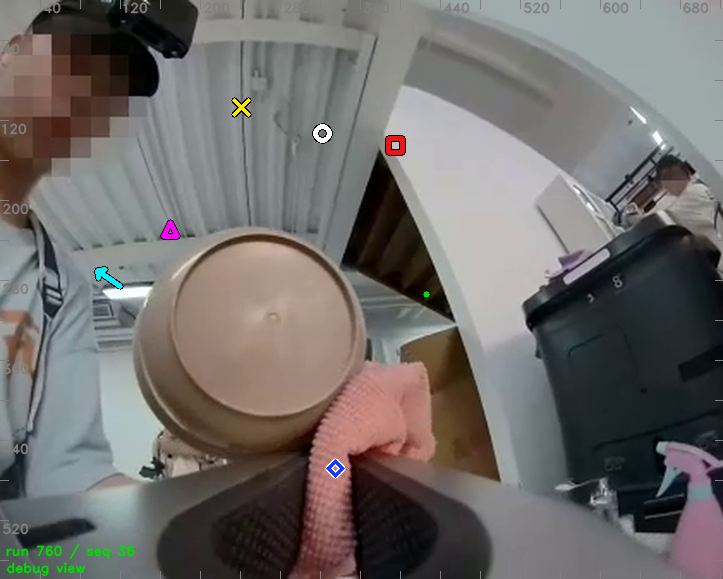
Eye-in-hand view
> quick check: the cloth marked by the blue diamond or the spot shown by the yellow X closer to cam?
the cloth marked by the blue diamond
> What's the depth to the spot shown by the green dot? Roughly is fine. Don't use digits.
two hundred seventy-two centimetres
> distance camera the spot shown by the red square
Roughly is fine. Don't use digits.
one hundred fifty-one centimetres
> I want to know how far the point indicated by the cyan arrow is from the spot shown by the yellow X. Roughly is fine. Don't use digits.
two hundred twenty-nine centimetres
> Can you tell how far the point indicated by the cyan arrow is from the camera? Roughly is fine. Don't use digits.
one hundred ninety-five centimetres
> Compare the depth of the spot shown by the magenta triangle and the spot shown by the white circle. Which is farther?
the spot shown by the magenta triangle
